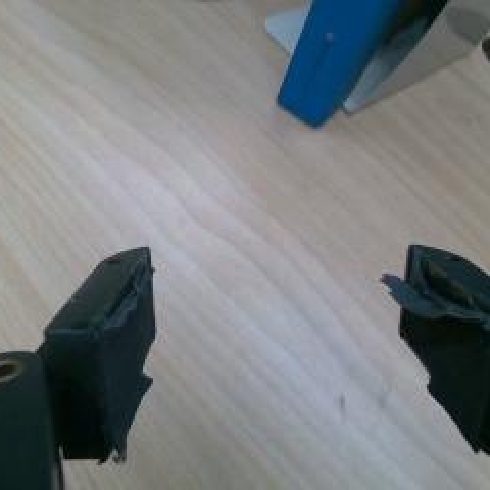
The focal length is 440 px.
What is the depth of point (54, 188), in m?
0.184
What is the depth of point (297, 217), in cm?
20.9
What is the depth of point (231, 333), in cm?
17.5
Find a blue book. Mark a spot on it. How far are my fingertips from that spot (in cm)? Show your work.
Where the fingertips would meet: at (276, 279), depth ~ 11.2 cm
Blue book: at (346, 25), depth ~ 19.2 cm
Forward = object depth - fingertip depth = 19.2 - 11.2 = 8.0 cm
Right of the fingertips ~ 3.7 cm
Down from the fingertips ~ -10.4 cm
Total distance = sqrt(forward**2 + right**2 + down**2) = sqrt(8.0**2 + 3.7**2 + (-10.4)**2) = 13.6 cm
